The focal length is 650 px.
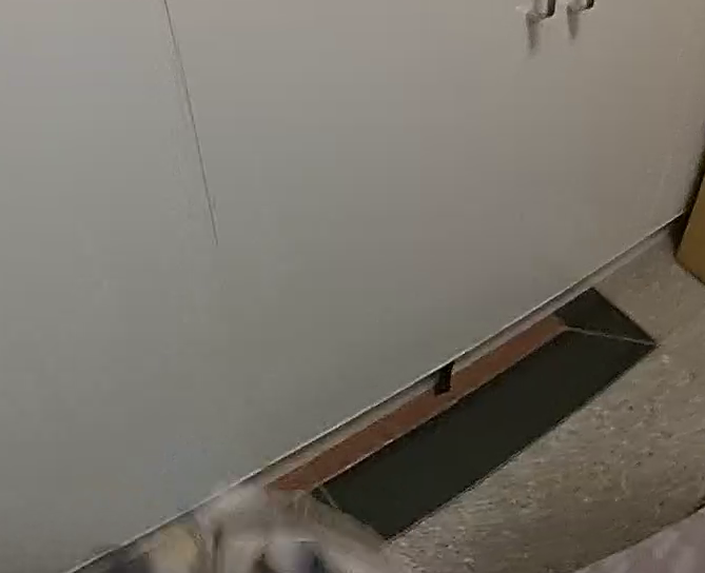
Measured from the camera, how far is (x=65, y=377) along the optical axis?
482 millimetres

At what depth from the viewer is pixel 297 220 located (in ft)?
1.793

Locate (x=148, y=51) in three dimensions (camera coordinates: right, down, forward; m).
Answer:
(-0.120, -0.153, 0.378)

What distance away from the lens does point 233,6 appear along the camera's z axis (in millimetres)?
397

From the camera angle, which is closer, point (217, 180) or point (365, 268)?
point (217, 180)

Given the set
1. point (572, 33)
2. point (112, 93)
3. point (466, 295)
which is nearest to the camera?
point (112, 93)

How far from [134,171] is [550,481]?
2.185 feet

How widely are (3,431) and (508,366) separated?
719mm

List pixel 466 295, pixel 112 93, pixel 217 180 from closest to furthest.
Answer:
pixel 112 93 → pixel 217 180 → pixel 466 295

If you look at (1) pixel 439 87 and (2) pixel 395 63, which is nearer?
(2) pixel 395 63

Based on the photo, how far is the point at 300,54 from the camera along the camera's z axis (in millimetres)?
453

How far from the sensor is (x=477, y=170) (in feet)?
2.170

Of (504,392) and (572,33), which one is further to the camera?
(504,392)

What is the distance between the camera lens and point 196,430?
629 millimetres

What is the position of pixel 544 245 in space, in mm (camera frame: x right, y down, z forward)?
(258, -60, 848)

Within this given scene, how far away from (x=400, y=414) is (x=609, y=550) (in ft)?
1.114

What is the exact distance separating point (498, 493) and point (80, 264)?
2.000 feet

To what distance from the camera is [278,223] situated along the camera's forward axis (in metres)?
0.537

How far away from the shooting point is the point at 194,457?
65.4 centimetres

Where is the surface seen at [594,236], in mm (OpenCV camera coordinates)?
(365, -84, 929)

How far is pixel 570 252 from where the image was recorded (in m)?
0.906

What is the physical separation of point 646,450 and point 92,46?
0.848 metres

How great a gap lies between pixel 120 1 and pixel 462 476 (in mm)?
700
